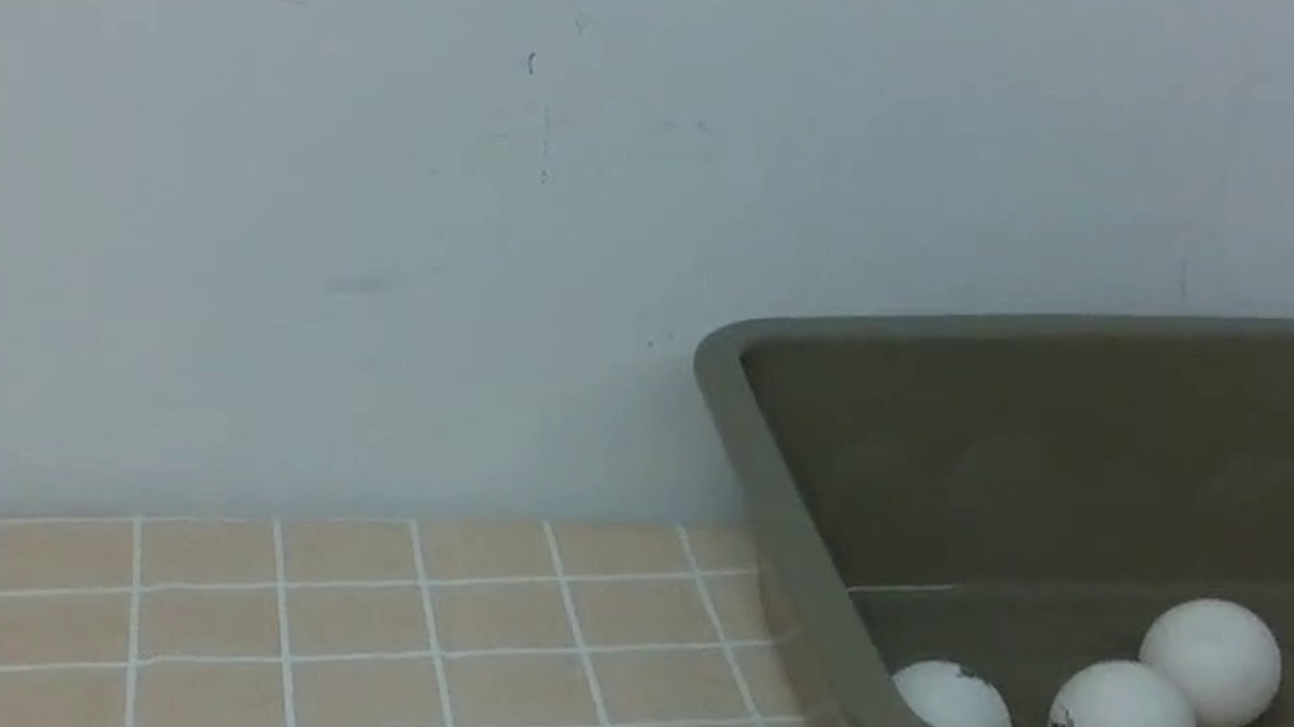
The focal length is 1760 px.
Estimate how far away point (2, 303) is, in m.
0.57
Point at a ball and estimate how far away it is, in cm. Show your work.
Position in the image: (1210, 643)
Edges: (1172, 608), (1264, 712)
Apparent span = √((1264 − 1172)² + (712 − 608)²) = 139 px
Physical span ≈ 4.0 cm
Depth = focal length × physical span / apparent span = 1760 × 4.0 / 139 = 50.6 cm
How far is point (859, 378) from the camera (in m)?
0.56
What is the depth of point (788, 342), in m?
0.55
